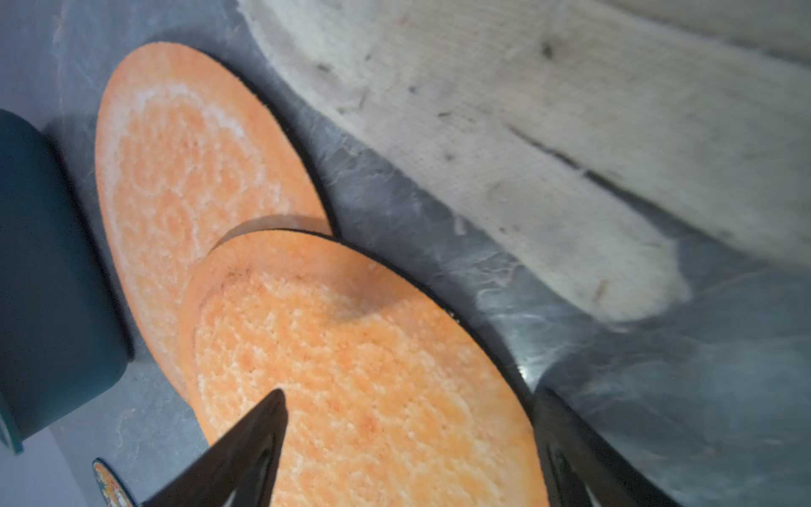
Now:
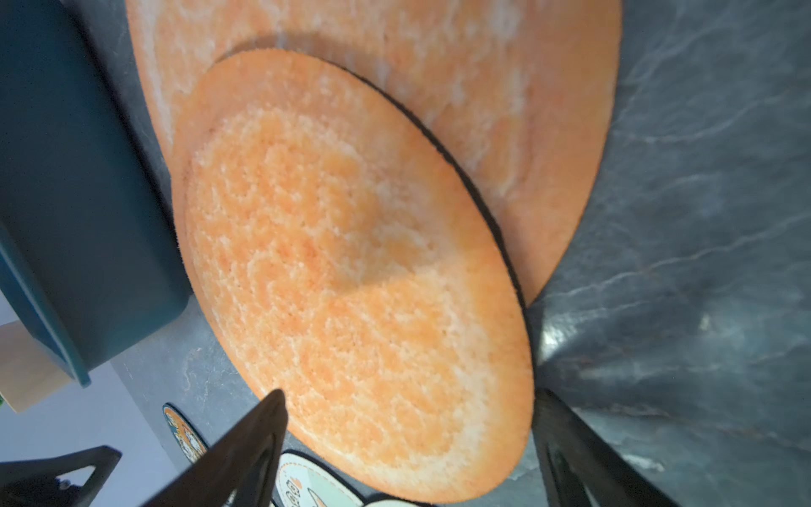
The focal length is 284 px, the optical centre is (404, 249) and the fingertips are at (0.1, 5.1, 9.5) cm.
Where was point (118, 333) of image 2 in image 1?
[59, 401]
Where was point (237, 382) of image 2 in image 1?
[165, 442]
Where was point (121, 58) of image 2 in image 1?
[88, 185]
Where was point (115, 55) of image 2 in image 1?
[83, 181]
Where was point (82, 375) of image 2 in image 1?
[17, 444]
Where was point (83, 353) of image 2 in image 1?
[19, 426]
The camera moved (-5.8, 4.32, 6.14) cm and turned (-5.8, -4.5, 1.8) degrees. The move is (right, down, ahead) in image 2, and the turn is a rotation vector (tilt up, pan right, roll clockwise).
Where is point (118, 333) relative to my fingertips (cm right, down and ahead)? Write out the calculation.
In image 1: (59, 401)
Lens distortion: small, but non-square pixels can throw off triangulation
Depth by eye ~ 17.7 cm
Right of the camera ~ -17.9 cm
Down from the camera ~ 4.9 cm
Offset = (right, down, depth) - fingertips = (-17.9, 4.9, 17.7) - (0.1, 5.1, 9.5) = (-18.0, -0.2, 8.2) cm
If I closed now, would that point be between the fingertips? no
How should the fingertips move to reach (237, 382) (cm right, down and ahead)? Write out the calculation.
In image 1: (165, 442)
Lens distortion: small, but non-square pixels can throw off triangulation
Depth by eye ~ 24.2 cm
Right of the camera ~ -14.3 cm
Down from the camera ~ 10.6 cm
Offset = (right, down, depth) - fingertips = (-14.3, 10.6, 24.2) - (0.1, 5.1, 9.5) = (-14.4, 5.5, 14.7) cm
If I closed now, would that point be between the fingertips? no
